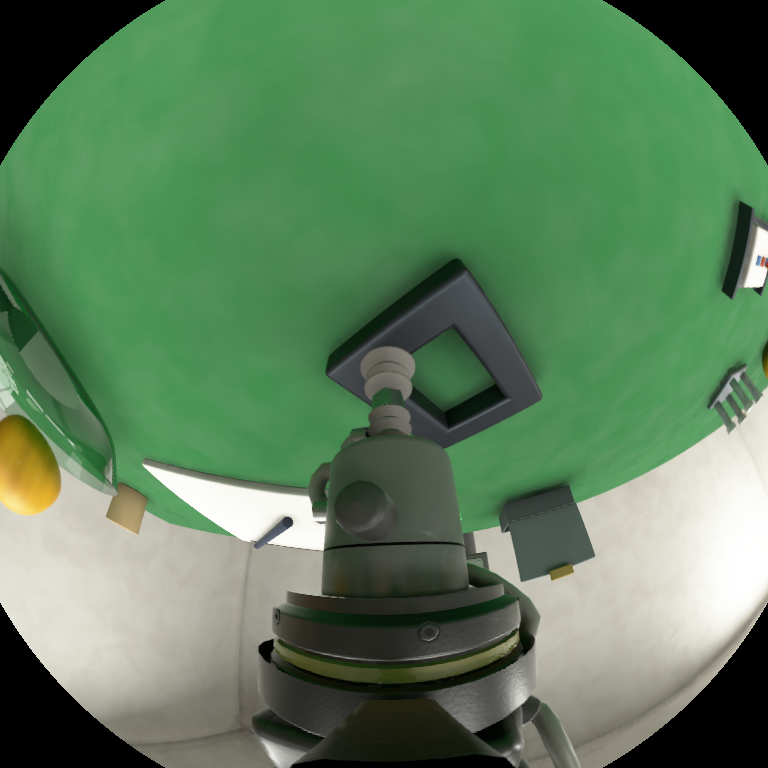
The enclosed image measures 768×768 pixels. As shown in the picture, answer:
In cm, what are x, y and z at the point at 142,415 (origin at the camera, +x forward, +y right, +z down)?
(17.5, -22.5, 2.9)

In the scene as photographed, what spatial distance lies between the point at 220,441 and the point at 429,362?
18.6 centimetres

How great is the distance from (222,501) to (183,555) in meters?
3.066

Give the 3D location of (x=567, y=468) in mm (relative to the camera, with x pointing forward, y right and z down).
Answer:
(259, 223, 103)

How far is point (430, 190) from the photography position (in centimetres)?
7.9

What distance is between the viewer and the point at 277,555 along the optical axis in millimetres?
2798

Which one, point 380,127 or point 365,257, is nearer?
point 380,127

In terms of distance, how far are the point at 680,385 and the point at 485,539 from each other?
9.447ft

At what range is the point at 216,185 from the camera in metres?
0.070

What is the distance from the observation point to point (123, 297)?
9.6 cm

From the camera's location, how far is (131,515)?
335 millimetres

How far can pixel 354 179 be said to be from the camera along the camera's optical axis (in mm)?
76

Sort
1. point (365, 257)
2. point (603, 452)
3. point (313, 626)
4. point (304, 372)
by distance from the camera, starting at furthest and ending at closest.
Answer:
point (603, 452) → point (304, 372) → point (365, 257) → point (313, 626)

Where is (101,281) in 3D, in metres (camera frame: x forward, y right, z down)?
(0.085, -0.169, -0.061)

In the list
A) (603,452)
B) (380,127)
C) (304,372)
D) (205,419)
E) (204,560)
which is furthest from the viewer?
(204,560)

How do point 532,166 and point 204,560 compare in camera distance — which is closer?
point 532,166

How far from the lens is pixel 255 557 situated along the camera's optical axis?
281.5 cm

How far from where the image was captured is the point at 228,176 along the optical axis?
0.068 metres

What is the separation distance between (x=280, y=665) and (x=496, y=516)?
1.419 ft

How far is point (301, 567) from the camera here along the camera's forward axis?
2.634m

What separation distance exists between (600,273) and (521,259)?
0.051 metres

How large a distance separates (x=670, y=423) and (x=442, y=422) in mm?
377

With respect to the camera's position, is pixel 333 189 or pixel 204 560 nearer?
pixel 333 189
